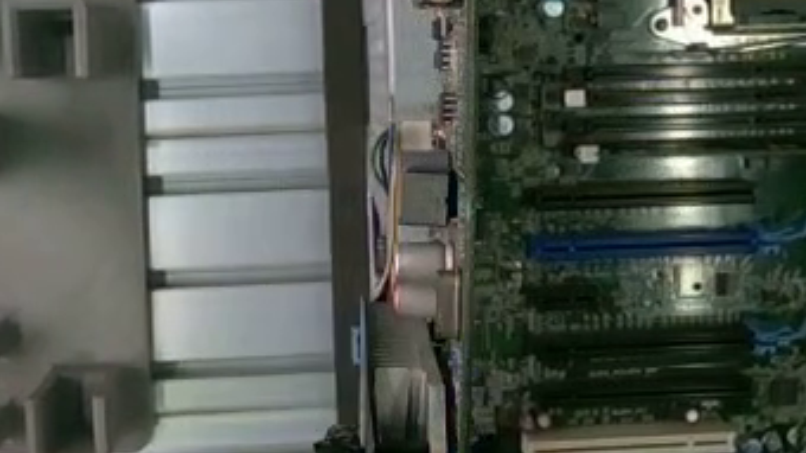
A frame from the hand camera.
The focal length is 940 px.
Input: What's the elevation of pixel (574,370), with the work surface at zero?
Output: 1.7 cm
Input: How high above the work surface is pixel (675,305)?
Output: 1.7 cm
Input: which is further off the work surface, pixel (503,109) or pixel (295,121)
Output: pixel (503,109)
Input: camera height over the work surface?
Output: 38.9 cm
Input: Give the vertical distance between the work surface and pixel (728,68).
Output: 1.9 cm
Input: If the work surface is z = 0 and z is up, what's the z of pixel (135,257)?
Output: 0.0 cm
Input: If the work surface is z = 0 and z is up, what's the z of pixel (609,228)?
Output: 1.9 cm
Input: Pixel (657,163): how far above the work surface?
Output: 1.9 cm
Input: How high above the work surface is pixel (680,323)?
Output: 1.7 cm
